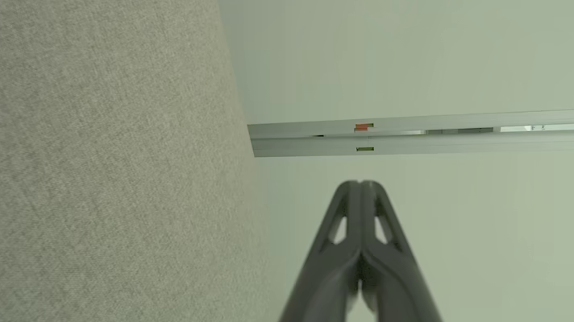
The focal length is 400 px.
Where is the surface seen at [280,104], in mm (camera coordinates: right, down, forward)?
(-9, -111, 768)

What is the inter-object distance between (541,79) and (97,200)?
71.7 centimetres

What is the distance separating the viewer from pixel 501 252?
82.9 cm

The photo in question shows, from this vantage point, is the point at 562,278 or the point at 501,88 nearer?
the point at 501,88

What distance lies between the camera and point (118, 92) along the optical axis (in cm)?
23.6

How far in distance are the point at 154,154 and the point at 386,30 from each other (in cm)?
52.3

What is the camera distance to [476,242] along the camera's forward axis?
83.0cm

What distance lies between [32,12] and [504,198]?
826 millimetres

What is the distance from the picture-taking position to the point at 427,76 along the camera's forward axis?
68.5 cm

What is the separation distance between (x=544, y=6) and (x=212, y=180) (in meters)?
0.608

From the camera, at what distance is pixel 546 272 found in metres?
0.832

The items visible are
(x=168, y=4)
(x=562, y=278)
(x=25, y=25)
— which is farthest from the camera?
(x=562, y=278)

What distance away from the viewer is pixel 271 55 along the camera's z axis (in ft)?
2.382

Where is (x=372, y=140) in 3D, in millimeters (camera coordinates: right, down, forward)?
(171, -43, 767)

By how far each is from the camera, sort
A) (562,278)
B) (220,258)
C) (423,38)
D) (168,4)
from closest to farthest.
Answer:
(168,4), (220,258), (423,38), (562,278)

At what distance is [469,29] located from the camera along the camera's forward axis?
2.072ft

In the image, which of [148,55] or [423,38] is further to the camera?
[423,38]

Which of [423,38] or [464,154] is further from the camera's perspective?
[464,154]

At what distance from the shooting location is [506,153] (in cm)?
72.2

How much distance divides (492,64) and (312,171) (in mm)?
402

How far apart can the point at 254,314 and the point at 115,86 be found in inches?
11.28

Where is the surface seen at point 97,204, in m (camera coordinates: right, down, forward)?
(-0.096, 0.022, 0.216)

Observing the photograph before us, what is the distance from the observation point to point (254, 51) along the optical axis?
0.730m
